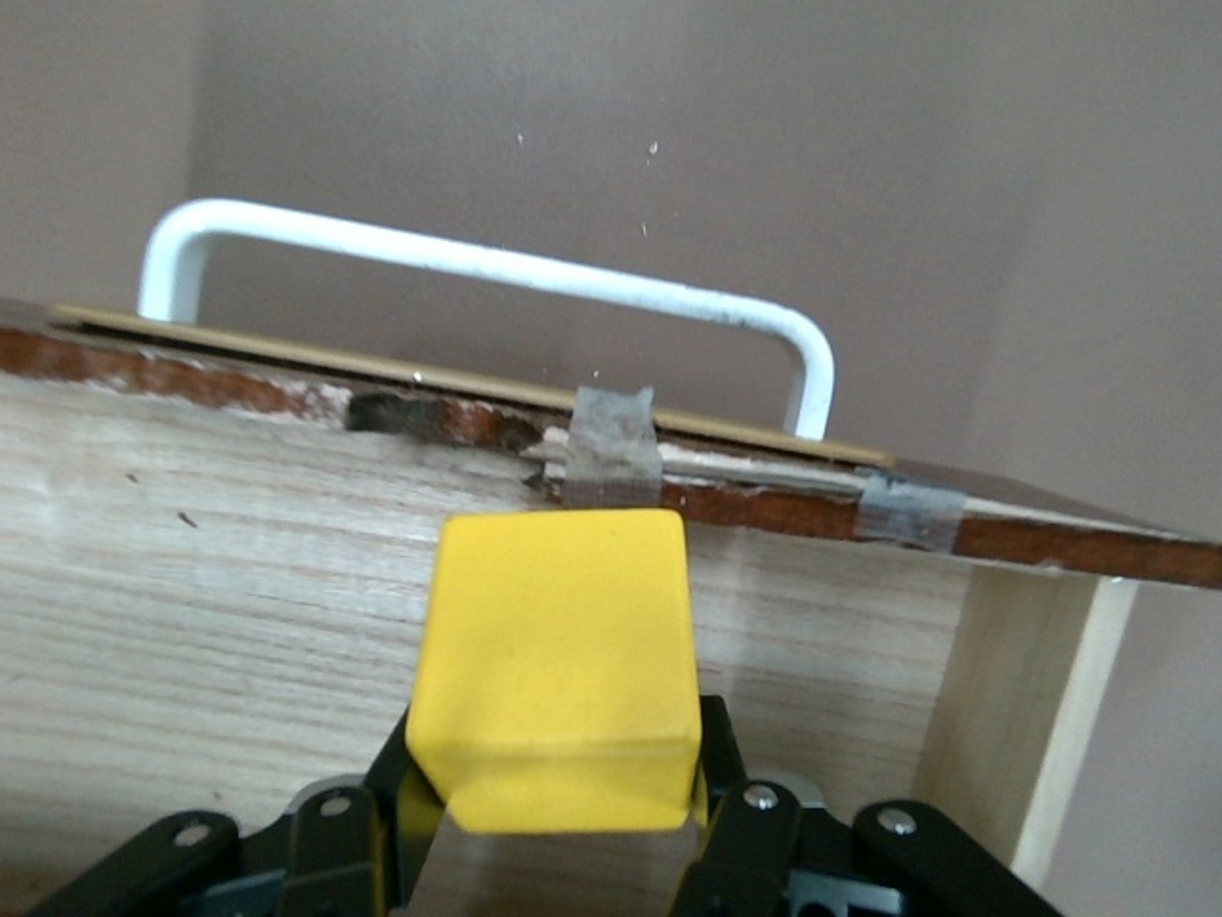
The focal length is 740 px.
If x-coordinates increased from the right edge toward the left edge, would the handle have a higher x-coordinate than the yellow block near (554, 717)? Answer: yes
Counting pixel rows from the top of the image, which of the handle or the yellow block near (554, 717) has the higher row index? Answer: the yellow block
If every pixel's x were replaced by width minus x, which side would the handle land on, right or left? Answer: right
